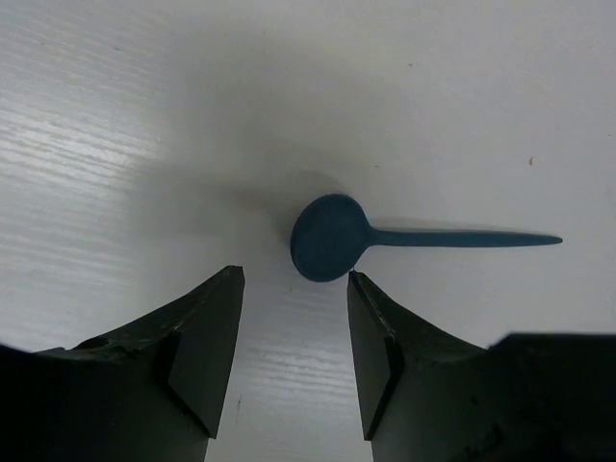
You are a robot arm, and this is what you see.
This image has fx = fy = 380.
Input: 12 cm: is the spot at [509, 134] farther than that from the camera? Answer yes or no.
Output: Yes.
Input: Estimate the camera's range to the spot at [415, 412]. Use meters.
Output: 0.060
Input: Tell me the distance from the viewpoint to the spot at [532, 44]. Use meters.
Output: 0.192
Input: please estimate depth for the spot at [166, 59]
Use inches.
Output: 5.8
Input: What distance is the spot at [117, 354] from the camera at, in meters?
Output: 0.063
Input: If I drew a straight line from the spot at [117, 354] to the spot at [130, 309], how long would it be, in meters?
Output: 0.112
